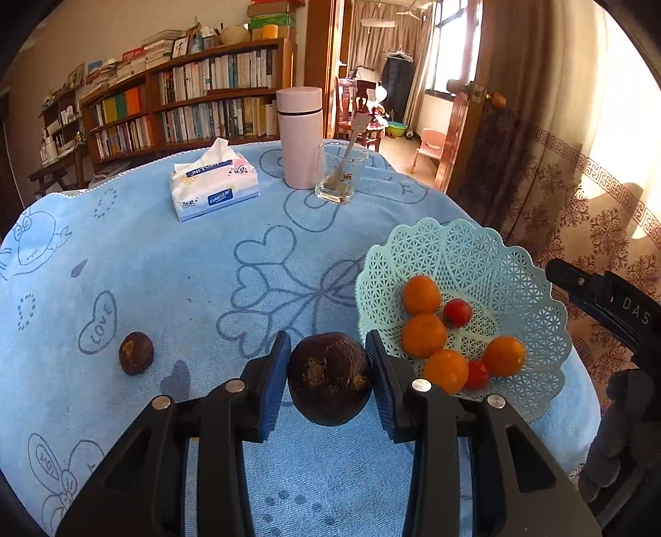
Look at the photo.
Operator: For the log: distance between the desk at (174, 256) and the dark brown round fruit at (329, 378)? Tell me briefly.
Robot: Roughly 255 mm in a straight line.
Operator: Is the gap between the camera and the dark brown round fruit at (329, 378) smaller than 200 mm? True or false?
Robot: true
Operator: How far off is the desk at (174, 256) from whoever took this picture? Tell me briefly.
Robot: Roughly 261 mm from the viewpoint.
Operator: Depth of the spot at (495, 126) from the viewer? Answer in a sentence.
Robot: Its depth is about 715 mm.
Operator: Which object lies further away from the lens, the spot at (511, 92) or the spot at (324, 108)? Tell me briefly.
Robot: the spot at (324, 108)
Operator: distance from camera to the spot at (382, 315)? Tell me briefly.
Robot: Roughly 215 mm.
